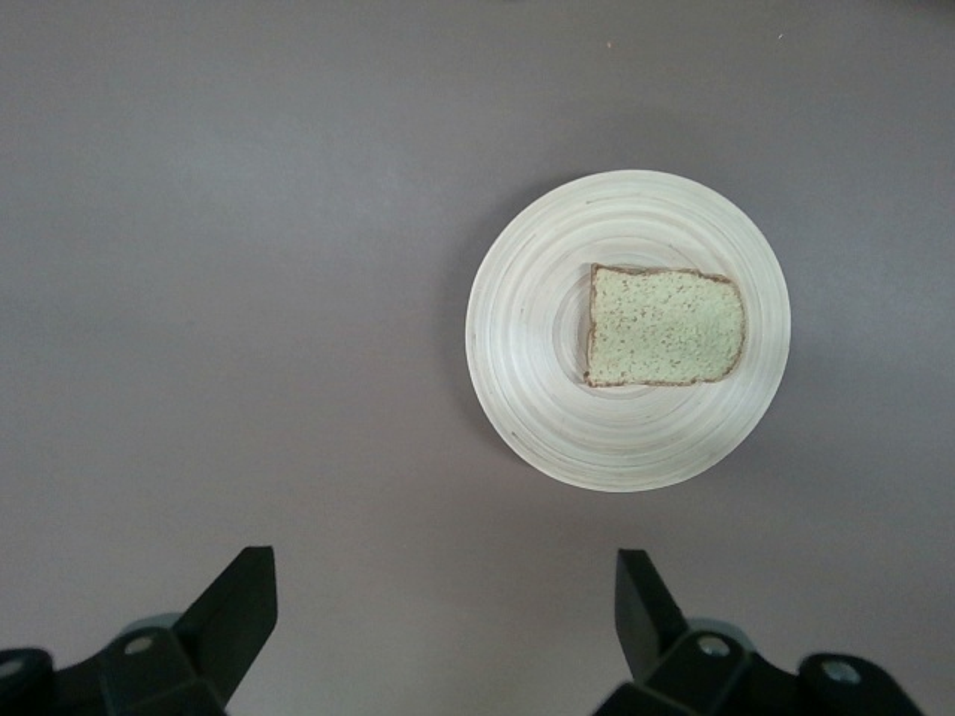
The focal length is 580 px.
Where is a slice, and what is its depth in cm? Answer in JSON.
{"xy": [667, 327], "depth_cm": 54.3}
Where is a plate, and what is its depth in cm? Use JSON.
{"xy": [628, 439], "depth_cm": 57.4}
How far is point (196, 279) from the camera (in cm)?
57.6
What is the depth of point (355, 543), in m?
0.625
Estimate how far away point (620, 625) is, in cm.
15.0
